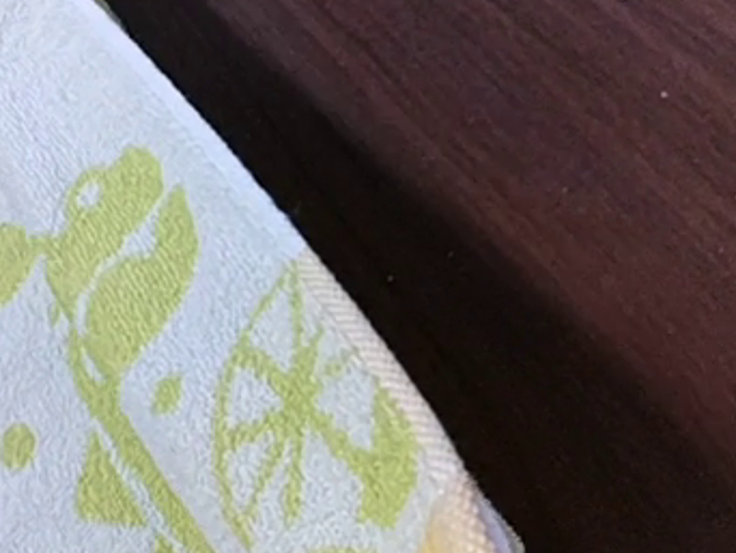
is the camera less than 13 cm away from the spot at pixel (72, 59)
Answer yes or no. no
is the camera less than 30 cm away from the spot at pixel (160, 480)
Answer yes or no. yes
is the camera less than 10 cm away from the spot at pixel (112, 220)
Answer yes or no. no
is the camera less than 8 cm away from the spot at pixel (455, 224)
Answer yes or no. no
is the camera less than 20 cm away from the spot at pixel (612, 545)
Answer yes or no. yes
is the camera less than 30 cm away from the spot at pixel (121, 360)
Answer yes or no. yes
